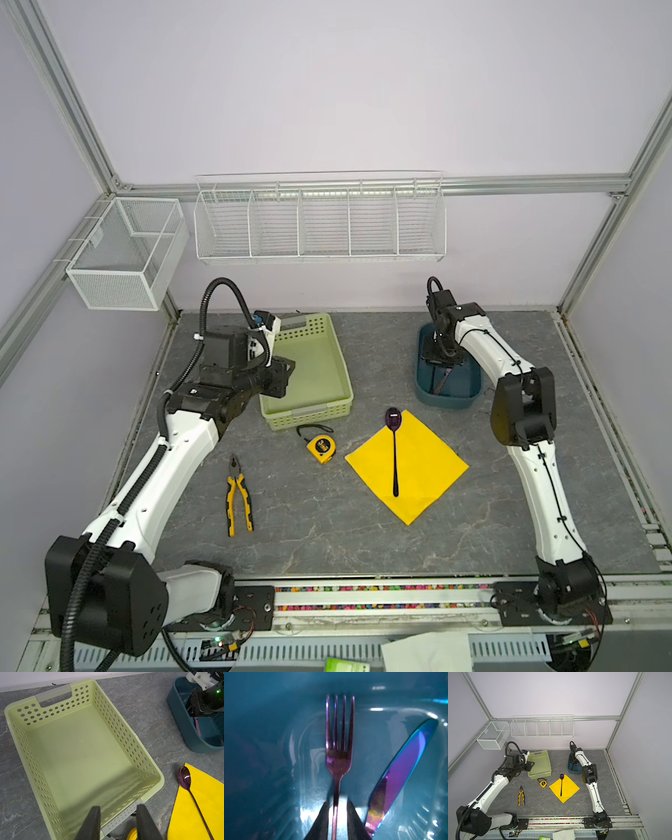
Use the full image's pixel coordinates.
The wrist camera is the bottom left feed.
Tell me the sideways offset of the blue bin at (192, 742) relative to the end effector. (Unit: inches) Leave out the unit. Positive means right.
+8.6
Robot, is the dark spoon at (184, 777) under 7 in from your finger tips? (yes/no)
no
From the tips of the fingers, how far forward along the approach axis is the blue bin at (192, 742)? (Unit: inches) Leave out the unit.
10.6
